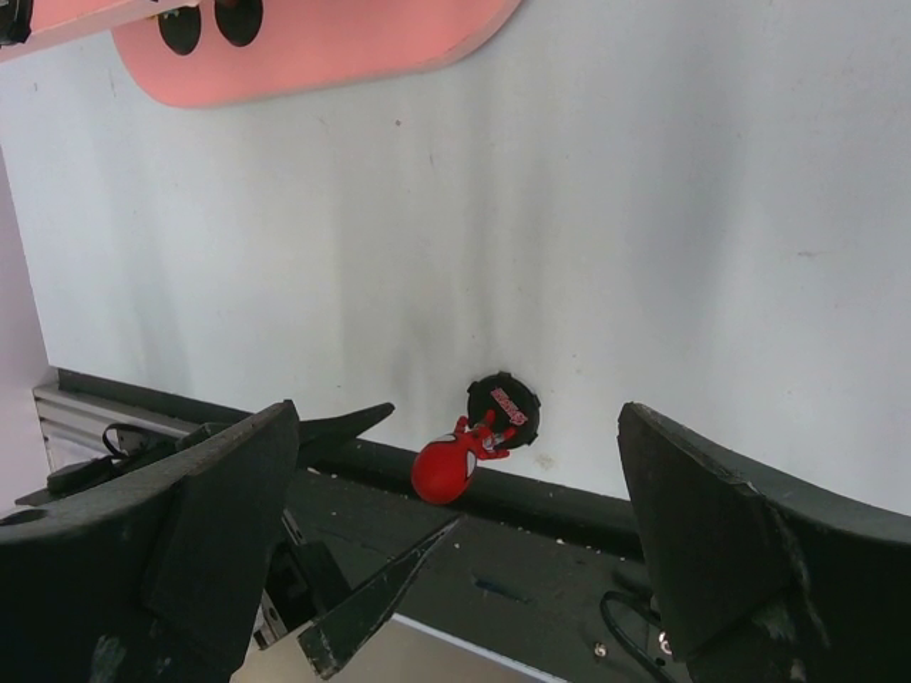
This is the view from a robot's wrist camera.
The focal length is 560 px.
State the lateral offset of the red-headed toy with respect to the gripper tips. 0.7 centimeters left
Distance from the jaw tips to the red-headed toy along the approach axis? 7.4 centimeters
